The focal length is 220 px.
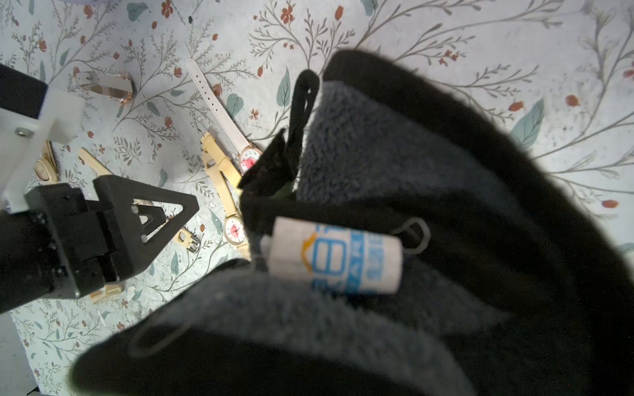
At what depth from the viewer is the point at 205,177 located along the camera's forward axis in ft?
0.839

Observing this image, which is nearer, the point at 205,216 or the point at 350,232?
the point at 350,232

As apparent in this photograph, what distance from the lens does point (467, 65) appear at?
0.542 ft

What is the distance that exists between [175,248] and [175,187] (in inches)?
2.98

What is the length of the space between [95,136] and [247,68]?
252 millimetres

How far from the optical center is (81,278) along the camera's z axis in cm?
13.9

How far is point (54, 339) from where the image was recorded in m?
0.426

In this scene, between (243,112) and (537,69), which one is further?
(243,112)

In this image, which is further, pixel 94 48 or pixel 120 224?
pixel 94 48

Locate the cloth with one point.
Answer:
(377,164)

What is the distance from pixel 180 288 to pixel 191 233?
0.081 metres

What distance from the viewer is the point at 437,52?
0.169m

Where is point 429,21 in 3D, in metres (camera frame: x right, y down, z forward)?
(0.088, -0.122, 0.168)

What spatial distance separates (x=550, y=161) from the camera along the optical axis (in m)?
0.159

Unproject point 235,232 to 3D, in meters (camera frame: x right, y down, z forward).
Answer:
(-0.091, 0.042, 0.255)

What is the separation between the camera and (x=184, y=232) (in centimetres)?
27.7

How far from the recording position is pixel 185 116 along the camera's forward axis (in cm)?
25.1

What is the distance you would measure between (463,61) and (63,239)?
0.291m
